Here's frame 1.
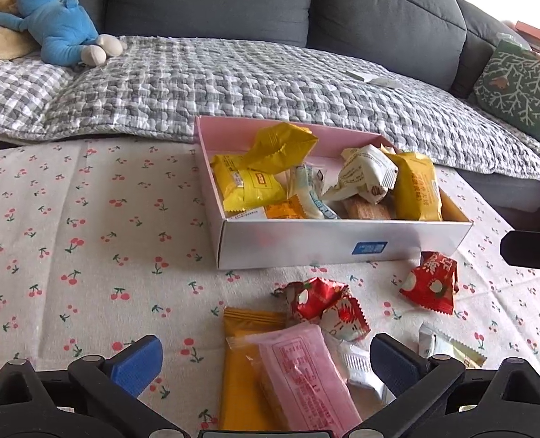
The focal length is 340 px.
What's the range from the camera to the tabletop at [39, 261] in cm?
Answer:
22.2
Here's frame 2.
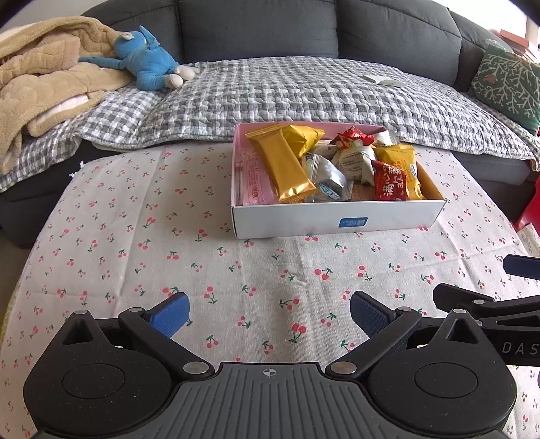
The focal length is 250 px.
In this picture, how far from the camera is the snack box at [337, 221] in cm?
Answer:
25.6
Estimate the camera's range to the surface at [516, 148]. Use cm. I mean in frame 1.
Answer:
64.1
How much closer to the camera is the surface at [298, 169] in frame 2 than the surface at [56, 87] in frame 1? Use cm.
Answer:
20.7
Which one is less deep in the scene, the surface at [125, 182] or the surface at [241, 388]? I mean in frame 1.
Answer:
surface at [241, 388]
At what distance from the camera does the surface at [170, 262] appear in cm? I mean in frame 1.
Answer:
25.4
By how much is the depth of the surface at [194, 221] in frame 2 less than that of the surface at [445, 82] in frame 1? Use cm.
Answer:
72.7
